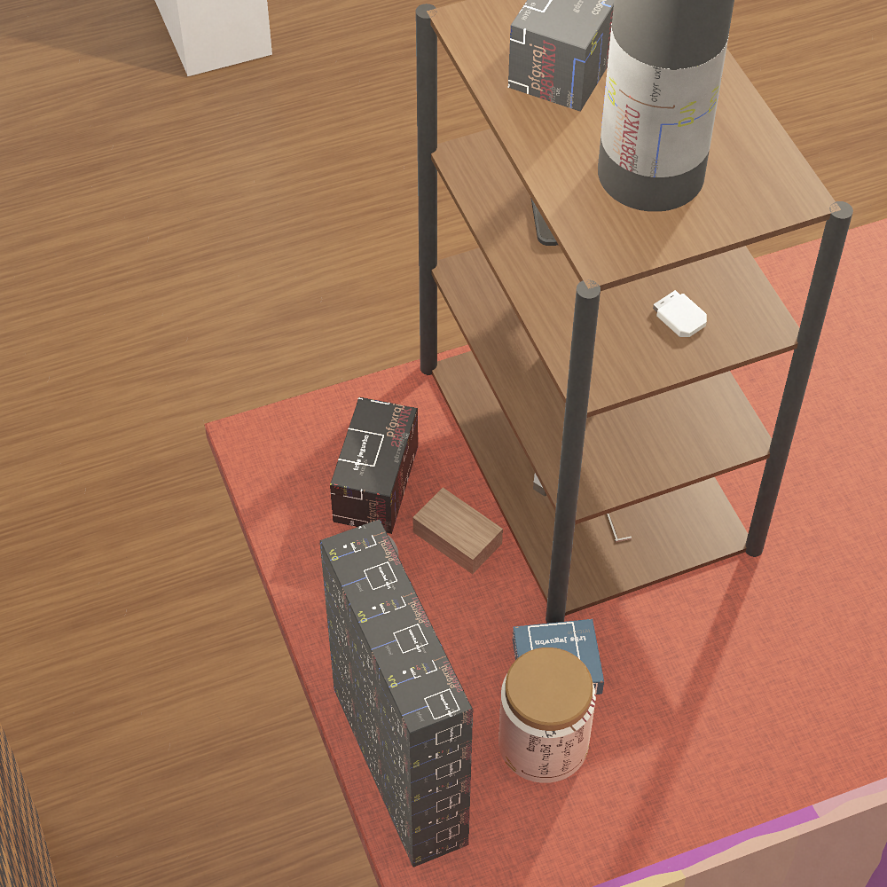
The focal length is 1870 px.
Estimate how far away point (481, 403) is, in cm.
202.8
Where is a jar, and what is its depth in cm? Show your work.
Pixel: (545, 715)
Edge pixels: (501, 710), (591, 720)
Size in the image = sqrt((591 - 501)^2 + (720 - 710)^2) = 91 px
Physical size ≈ 8.3 cm
Depth = focal length * physical size / size in the image = 1870 * 8.3 / 91 = 170.6 cm
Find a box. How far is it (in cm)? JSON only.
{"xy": [398, 692], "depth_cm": 152.6}
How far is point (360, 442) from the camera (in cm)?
192.0
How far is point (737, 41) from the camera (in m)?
3.490
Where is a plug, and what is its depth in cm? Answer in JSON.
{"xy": [680, 314], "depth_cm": 165.3}
